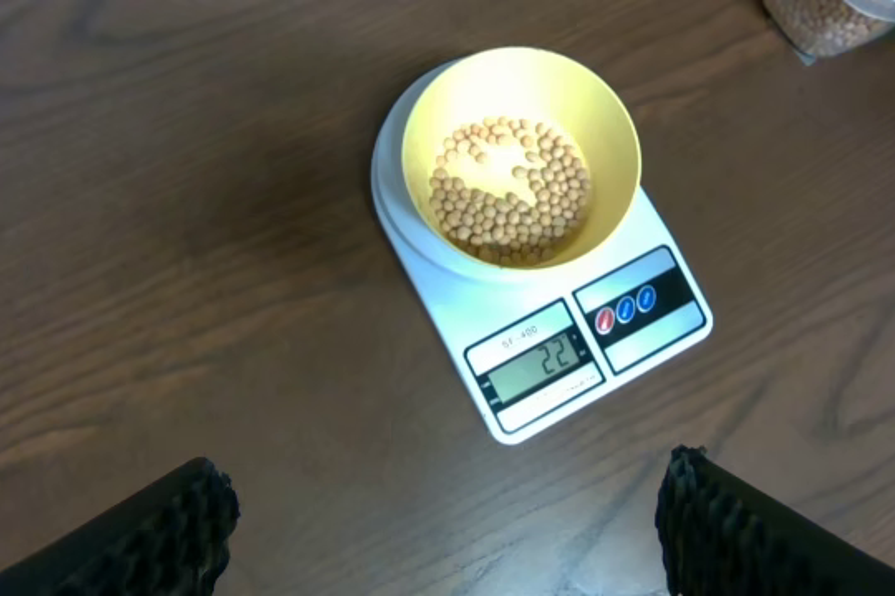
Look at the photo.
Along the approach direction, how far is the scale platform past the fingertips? That'd be 201 mm.
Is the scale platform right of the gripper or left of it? Right.
